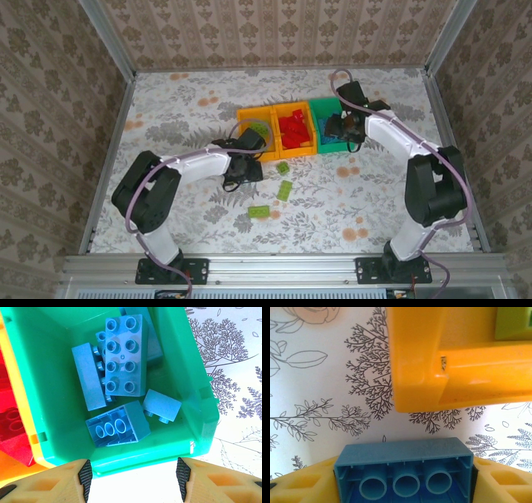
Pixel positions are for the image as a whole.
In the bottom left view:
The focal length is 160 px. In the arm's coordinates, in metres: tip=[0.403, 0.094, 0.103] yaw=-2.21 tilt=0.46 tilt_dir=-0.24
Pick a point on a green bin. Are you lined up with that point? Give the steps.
Green bin: pixel (37, 389)
Going straight down, the gripper lands at: (143, 444)
Error right in the image ≈ -0.072 m
Error up in the image ≈ 0.048 m
Image right, in the arm's axes = (cos(yaw), sin(yaw)) = (cos(-2.21), sin(-2.21)) = (-0.597, -0.803)
Image up, in the arm's axes = (-sin(yaw), cos(yaw)) = (0.803, -0.597)
Move = error right × image right + error up × image up = -0.072 × (-0.597, -0.803) + 0.048 × (0.803, -0.597) = (0.082, 0.029) m
Target = tip + move = (0.403, 0.094) + (0.082, 0.029) = (0.485, 0.123) m
Distance to move = √(0.082² + 0.029²) = 0.087 m
Lined up (within 0.02 m)? 0.087 ≥ 0.02, so no
